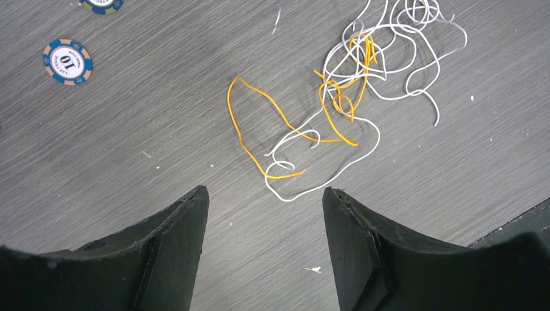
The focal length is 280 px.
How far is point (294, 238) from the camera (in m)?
0.341
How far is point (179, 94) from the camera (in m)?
0.277
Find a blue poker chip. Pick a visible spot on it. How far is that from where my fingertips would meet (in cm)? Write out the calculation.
Where the fingertips would meet: pixel (268, 190), depth ≈ 14.9 cm
Blue poker chip: pixel (65, 57), depth ≈ 25.4 cm
Ahead = object depth - fingertip depth = 25.4 - 14.9 = 10.5 cm
Right of the fingertips ≈ -18.8 cm
Down from the fingertips ≈ -10.8 cm
Total distance = sqrt(ahead^2 + right^2 + down^2) = sqrt(10.5^2 + (-18.8)^2 + (-10.8)^2) = 24.1 cm
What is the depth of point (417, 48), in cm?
29.7
